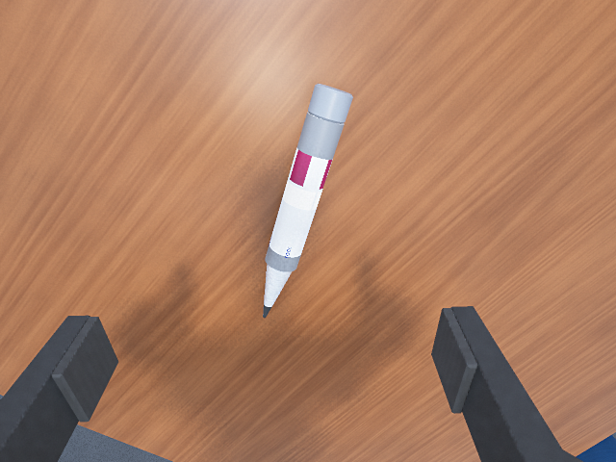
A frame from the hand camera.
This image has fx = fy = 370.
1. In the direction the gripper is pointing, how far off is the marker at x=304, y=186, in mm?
86 millimeters
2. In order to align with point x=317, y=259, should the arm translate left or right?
right
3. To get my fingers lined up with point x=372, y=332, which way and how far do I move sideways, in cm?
right: 5.1 centimeters
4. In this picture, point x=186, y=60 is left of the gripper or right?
left
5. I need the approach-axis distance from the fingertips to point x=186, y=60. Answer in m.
0.104 meters
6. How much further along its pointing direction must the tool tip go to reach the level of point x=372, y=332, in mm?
97 millimeters
